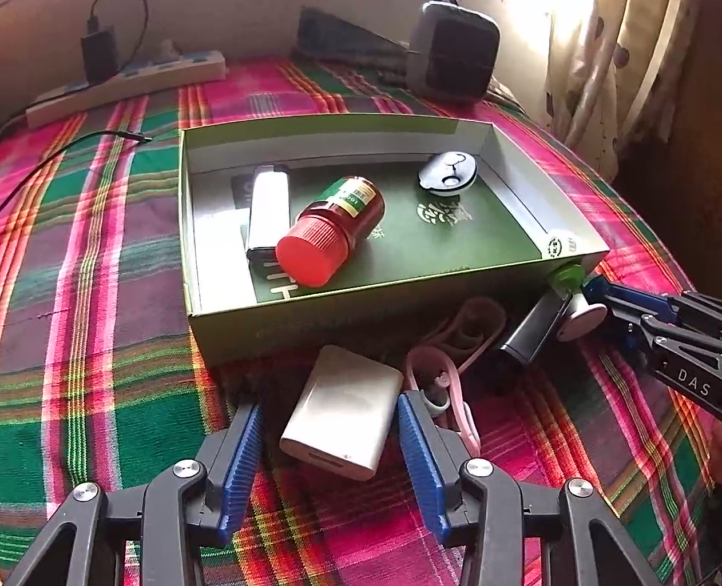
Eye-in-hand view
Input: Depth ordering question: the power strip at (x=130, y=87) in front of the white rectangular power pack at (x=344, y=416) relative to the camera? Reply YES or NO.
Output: NO
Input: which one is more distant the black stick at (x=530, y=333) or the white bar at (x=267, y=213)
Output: white bar
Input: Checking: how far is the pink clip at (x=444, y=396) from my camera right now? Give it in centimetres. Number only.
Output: 12.7
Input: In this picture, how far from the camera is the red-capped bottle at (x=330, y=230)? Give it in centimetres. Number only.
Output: 14.6
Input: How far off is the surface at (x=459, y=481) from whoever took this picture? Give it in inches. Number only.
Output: 2.9
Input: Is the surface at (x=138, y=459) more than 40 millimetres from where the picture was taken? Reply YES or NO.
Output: YES
